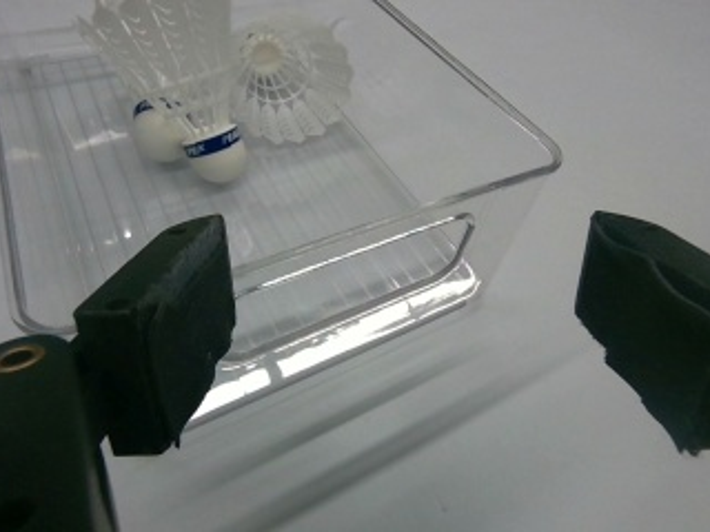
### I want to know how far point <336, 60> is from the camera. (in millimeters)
253 mm

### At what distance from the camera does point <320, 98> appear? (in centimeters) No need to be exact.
27 cm

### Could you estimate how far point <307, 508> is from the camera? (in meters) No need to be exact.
0.15 m

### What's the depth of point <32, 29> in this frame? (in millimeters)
312 mm

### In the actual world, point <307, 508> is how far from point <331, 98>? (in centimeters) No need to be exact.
20 cm

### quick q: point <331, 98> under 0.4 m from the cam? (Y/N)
Y

